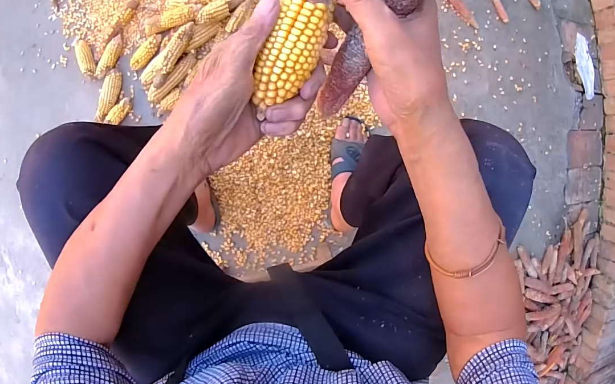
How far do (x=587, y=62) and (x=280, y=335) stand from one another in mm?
1078

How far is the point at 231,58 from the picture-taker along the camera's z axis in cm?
20.5

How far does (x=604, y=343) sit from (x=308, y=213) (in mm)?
1130

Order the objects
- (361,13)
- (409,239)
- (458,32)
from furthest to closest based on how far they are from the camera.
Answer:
1. (458,32)
2. (409,239)
3. (361,13)

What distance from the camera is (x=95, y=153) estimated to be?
0.278 meters

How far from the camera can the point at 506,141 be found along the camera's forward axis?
29.7 cm

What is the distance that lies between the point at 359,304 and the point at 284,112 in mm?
240

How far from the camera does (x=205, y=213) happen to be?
2.255ft

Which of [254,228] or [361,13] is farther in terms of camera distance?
[254,228]

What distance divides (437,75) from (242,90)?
124 mm

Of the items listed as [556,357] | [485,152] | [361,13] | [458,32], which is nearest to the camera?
[361,13]

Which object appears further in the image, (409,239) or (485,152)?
(409,239)

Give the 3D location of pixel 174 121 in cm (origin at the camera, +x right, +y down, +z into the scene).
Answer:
(-8.9, -4.6, 21.9)

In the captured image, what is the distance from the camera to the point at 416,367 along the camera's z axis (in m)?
0.371

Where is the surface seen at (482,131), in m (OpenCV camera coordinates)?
(0.166, -0.057, 0.301)

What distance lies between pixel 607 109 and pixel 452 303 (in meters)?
0.953

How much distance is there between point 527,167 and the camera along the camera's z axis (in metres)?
0.291

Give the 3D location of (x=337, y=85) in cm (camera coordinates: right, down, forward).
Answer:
(2.3, -8.3, 26.5)

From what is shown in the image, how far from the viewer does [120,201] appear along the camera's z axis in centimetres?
23.3

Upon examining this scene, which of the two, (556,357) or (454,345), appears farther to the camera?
(556,357)

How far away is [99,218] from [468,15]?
0.836m

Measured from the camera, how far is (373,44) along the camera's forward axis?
0.627 feet

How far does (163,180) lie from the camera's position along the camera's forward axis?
0.236 metres
